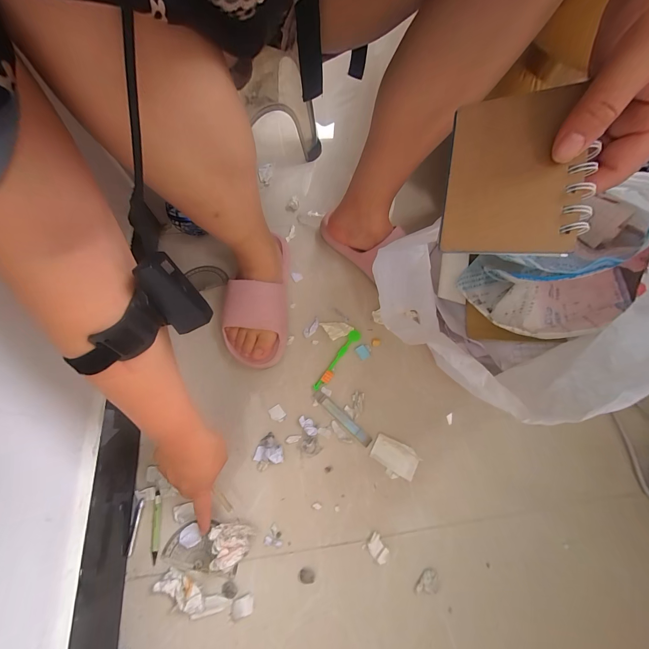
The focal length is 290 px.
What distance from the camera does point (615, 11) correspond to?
0.526ft

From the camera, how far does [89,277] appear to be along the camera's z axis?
0.703 feet

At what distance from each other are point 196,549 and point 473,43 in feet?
2.19

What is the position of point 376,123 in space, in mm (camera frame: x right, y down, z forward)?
(72, -277, 393)

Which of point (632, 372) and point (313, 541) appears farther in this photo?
point (313, 541)

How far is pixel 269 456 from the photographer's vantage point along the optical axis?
1.370 ft

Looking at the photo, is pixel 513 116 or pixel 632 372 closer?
pixel 513 116

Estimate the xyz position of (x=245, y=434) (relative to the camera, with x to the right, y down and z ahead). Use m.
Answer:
(-0.122, 0.170, 0.440)

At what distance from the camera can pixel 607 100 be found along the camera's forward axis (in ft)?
0.51

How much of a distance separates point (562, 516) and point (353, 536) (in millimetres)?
303

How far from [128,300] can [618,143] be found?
1.198 feet

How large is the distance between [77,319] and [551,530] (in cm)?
61.7

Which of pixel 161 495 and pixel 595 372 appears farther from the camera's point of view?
pixel 161 495

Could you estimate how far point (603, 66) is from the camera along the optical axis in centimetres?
15.8

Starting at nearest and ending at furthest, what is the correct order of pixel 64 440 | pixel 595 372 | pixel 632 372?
pixel 632 372
pixel 595 372
pixel 64 440

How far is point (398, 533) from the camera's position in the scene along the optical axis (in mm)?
393

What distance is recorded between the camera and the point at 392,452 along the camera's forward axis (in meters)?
0.43

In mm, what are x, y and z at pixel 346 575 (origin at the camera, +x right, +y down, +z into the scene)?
(29, 330, 375)

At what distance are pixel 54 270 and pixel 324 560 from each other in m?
0.44

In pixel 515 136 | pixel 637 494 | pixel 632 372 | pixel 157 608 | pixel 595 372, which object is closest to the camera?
pixel 515 136

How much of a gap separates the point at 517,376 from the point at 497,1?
405mm

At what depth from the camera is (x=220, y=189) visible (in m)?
0.28

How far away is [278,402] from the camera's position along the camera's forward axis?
45.5 cm
